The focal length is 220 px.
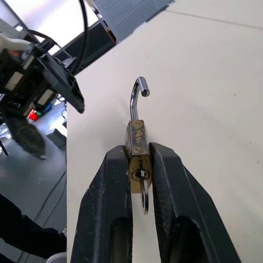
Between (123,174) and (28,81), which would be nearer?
(123,174)

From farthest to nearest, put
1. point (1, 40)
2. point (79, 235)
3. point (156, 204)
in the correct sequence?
point (1, 40), point (156, 204), point (79, 235)

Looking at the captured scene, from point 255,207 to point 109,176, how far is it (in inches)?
6.76

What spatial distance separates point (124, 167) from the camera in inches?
2.98

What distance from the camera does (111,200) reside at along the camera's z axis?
61mm

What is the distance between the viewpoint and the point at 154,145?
9.7cm

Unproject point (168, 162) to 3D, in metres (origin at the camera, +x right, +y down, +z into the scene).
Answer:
(0.013, 0.011, 0.077)

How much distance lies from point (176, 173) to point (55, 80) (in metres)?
0.154

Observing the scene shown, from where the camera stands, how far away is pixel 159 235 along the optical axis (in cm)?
7.2

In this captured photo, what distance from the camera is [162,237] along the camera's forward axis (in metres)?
0.069

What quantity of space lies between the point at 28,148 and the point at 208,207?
18.8 centimetres

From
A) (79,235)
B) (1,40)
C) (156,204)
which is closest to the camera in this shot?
(79,235)

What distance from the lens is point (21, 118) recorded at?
0.214 metres

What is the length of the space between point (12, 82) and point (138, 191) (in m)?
0.167

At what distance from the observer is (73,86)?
0.614 feet

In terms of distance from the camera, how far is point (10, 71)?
0.189m

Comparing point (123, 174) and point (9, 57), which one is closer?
point (123, 174)

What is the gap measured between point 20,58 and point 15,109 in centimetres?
5.1

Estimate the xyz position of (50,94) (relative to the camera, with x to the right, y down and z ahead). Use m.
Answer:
(-0.083, -0.038, 0.216)

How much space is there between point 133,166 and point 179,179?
25 millimetres

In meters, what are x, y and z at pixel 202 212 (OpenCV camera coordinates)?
(0.020, 0.023, 0.063)

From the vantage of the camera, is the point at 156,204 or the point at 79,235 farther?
the point at 156,204

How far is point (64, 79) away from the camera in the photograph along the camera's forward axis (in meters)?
0.188
